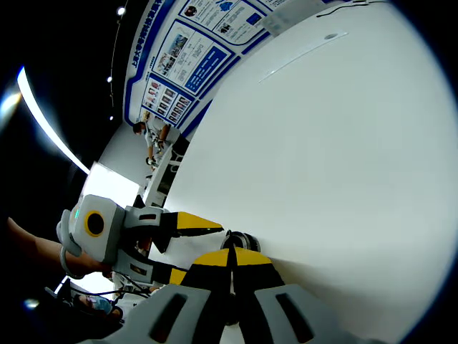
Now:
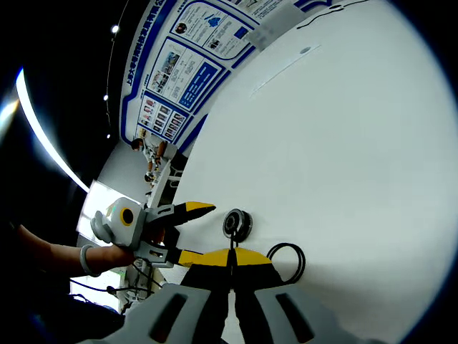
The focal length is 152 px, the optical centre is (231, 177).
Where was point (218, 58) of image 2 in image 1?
[228, 43]
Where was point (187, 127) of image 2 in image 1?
[192, 112]
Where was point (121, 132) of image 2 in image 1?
[124, 114]
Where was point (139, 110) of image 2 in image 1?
[143, 92]
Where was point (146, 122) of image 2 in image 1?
[150, 105]
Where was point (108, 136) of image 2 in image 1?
[111, 118]
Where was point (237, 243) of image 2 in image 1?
hidden
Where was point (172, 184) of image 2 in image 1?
[173, 169]
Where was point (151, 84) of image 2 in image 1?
[157, 66]
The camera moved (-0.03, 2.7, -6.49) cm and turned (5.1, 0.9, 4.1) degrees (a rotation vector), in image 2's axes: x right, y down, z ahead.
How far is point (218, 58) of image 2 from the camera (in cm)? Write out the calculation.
In image 1: (228, 43)
Lens distortion: too large to triangulate
Depth ≈ 163.0 cm
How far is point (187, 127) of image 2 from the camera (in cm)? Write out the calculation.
In image 1: (192, 112)
Lens distortion: too large to triangulate
Depth ≈ 291.0 cm
